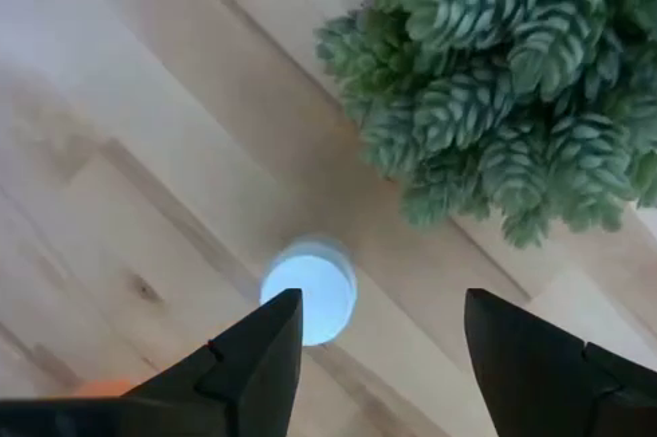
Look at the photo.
### How far is it from the fingertips to the green plant? Answer in a sentence.
The green plant sits 2.9 inches from the gripper's fingertips.

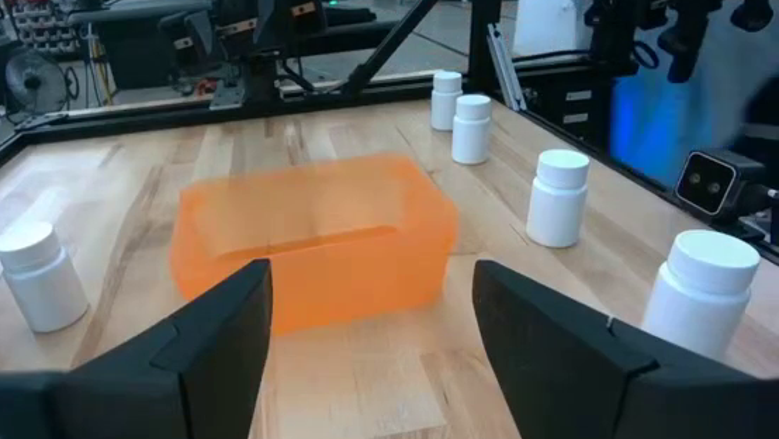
### How far is it from the fingertips to the bottle at (699, 298)? Answer in a sentence.
The bottle at (699, 298) sits 9.5 inches from the gripper's fingertips.

